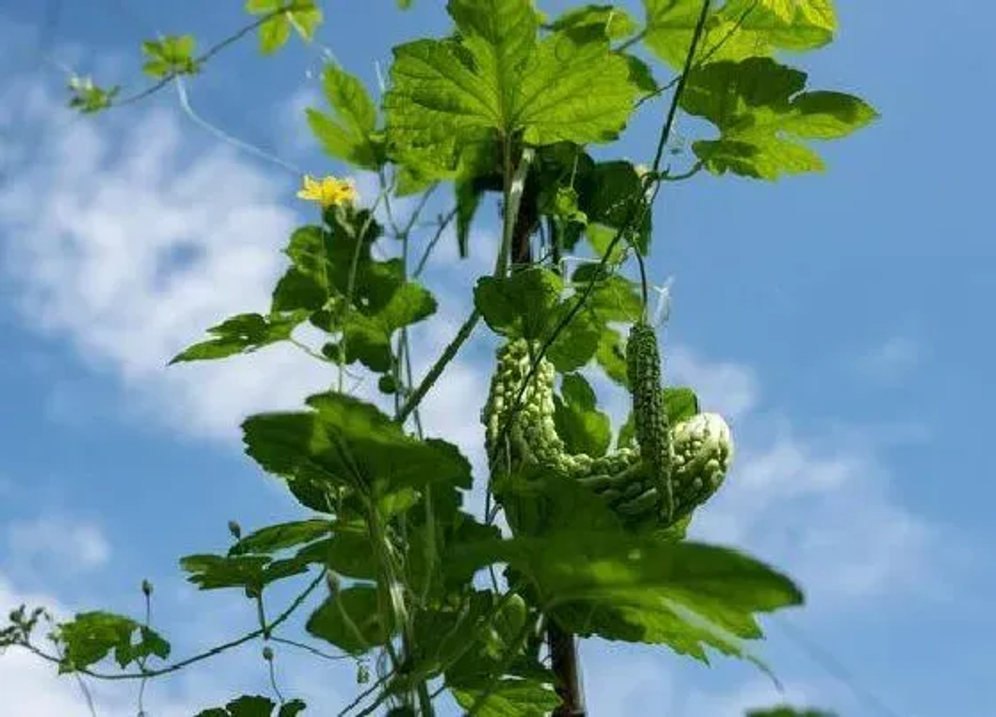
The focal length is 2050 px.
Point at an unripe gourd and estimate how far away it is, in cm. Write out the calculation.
Position in the image: (619, 470)
Opposite edges: (486, 402), (722, 479)
Apparent size = √((722 − 486)² + (479 − 402)²) = 248 px
Actual size ≈ 13.8 cm
Depth = focal length × actual size ÷ apparent size = 2050 × 13.8 ÷ 248 = 114.1 cm
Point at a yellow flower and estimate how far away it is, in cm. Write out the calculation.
Position in the image: (328, 191)
Opposite edges: (301, 189), (358, 194)
Apparent size = √((358 − 301)² + (194 − 189)²) = 57 px
Actual size ≈ 3.6 cm
Depth = focal length × actual size ÷ apparent size = 2050 × 3.6 ÷ 57 = 129.5 cm
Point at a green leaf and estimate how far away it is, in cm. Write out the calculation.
Position in the image: (642, 588)
Opposite edges: (447, 555), (799, 602)
Apparent size = √((799 − 447)² + (602 − 555)²) = 355 px
Actual size ≈ 15.5 cm
Depth = focal length × actual size ÷ apparent size = 2050 × 15.5 ÷ 355 = 89.5 cm
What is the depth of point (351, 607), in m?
1.10
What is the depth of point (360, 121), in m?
1.40
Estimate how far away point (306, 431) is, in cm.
96.6
